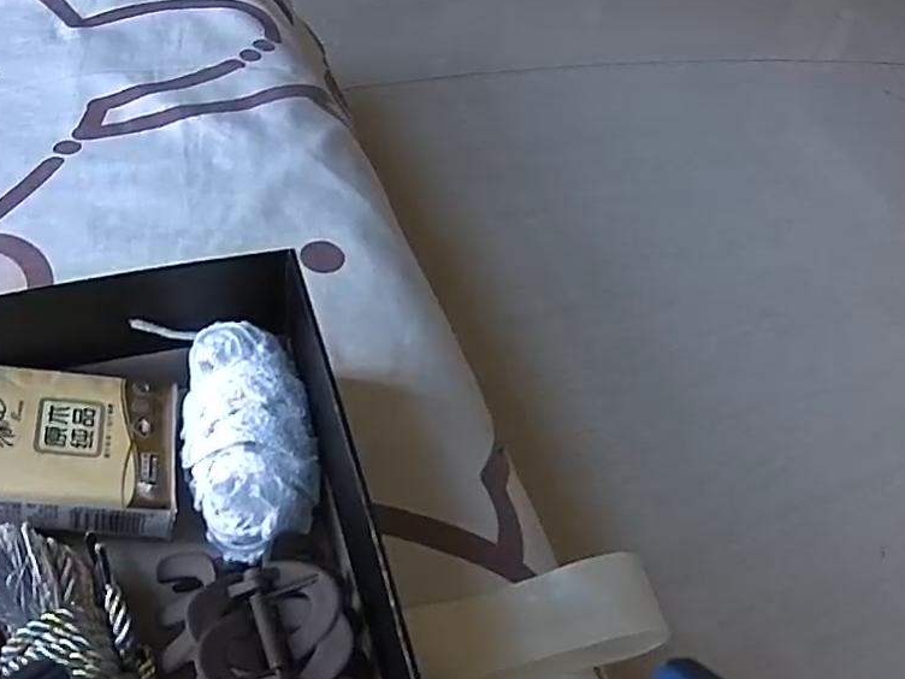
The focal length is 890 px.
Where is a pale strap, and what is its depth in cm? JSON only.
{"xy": [543, 610], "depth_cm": 30.1}
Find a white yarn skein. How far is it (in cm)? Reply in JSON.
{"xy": [250, 437], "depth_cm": 28.4}
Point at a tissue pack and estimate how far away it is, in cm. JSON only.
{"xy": [67, 447], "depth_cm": 29.1}
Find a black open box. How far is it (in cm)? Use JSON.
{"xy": [329, 382], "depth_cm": 27.2}
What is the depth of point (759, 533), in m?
0.531
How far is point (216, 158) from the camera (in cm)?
41.9
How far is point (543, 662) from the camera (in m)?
0.292
